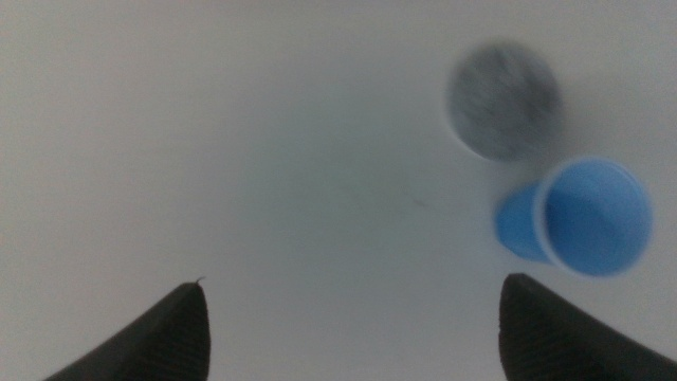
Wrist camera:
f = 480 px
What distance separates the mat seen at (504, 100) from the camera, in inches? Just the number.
13.2

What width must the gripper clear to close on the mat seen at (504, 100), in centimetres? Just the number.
8.5

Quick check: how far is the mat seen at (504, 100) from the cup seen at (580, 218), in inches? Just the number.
3.7

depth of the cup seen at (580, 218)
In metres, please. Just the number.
0.302

